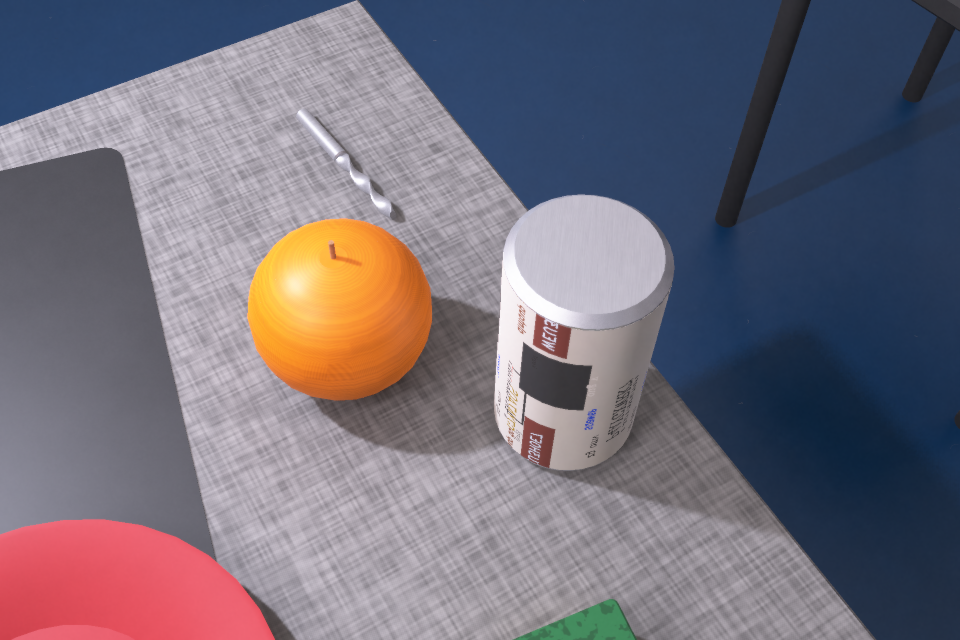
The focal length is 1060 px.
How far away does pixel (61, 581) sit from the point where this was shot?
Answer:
around 44.3cm
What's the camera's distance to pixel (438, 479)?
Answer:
around 48.6cm
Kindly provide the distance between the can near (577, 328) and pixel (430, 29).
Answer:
around 126.9cm
